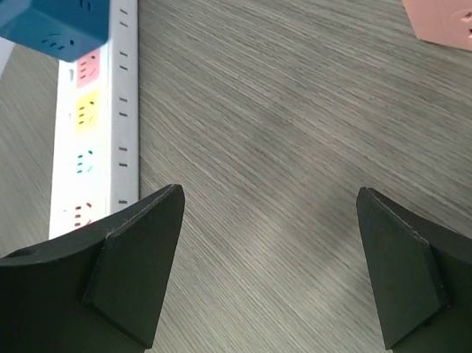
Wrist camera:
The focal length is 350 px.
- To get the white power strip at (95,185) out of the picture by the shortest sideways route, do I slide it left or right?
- Left.
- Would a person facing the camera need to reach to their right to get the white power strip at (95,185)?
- Yes.
